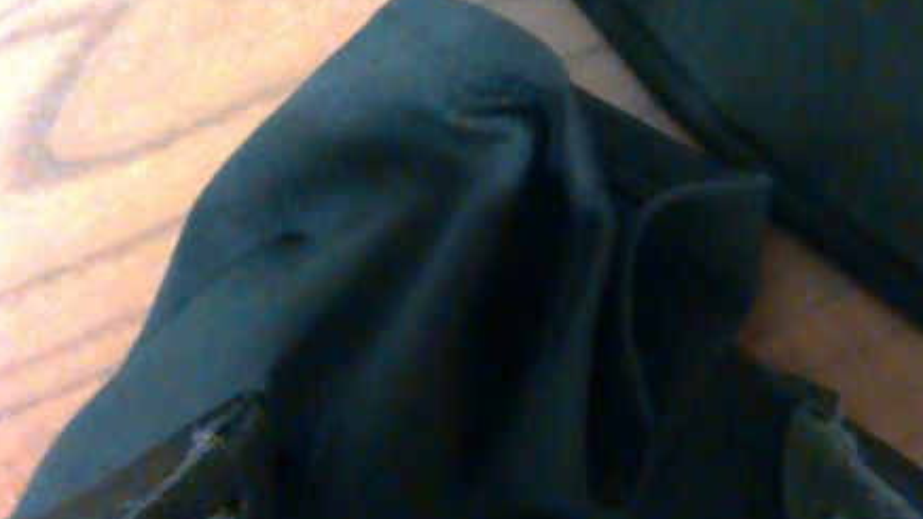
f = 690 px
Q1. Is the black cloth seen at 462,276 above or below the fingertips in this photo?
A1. above

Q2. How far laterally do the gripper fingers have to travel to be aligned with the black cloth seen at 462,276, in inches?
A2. left: 0.4 inches

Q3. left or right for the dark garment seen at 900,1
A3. right

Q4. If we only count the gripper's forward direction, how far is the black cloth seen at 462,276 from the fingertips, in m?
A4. 0.023 meters

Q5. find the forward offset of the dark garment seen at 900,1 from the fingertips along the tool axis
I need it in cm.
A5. 3.6 centimeters

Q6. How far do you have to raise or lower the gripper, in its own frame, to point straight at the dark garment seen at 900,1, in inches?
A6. up: 2.2 inches

